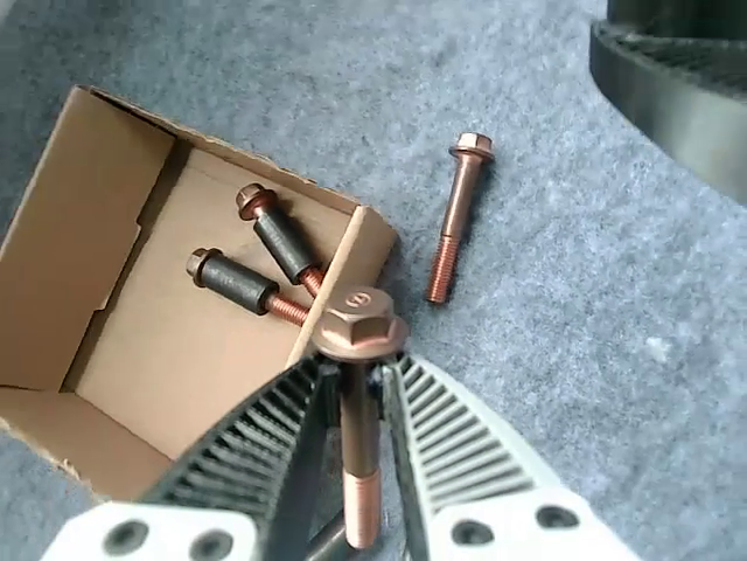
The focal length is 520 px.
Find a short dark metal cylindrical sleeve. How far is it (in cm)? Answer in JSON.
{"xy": [281, 236], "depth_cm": 24.3}
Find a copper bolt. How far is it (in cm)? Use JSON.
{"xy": [473, 149], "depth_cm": 22.3}
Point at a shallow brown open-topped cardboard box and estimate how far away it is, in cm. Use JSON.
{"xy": [125, 359], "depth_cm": 27.7}
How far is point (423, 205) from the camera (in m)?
0.244
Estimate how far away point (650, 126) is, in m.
0.112
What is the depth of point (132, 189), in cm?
26.8
